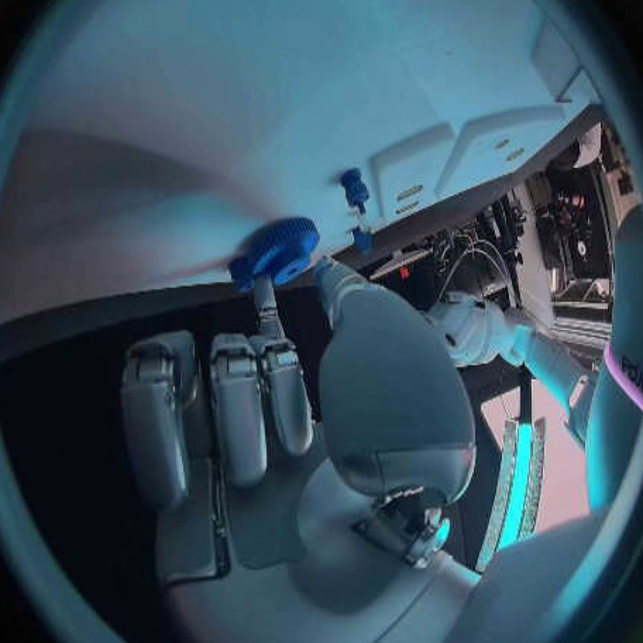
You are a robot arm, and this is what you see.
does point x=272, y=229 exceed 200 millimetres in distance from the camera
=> no
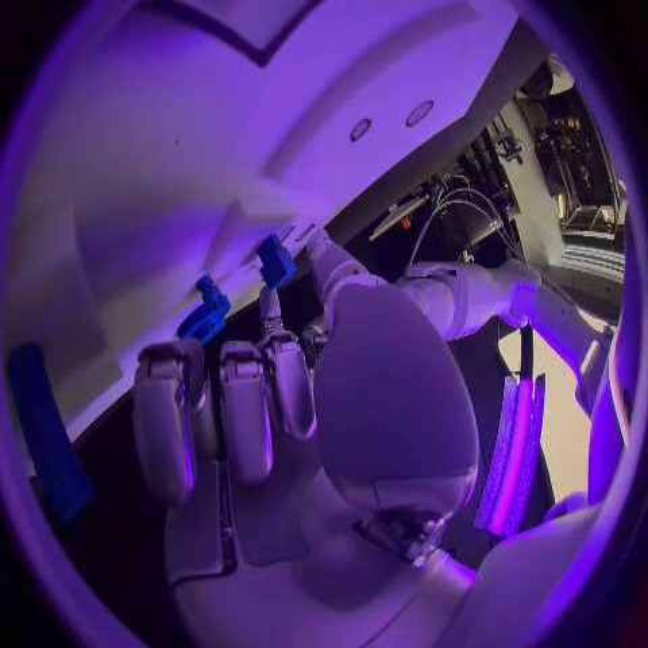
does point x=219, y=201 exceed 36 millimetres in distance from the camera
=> yes
